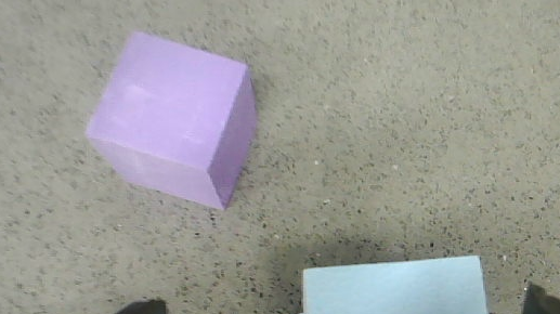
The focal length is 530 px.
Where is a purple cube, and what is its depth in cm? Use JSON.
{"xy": [172, 125], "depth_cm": 25.1}
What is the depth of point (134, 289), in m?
0.285
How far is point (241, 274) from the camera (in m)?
0.292
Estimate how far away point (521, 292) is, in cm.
30.2
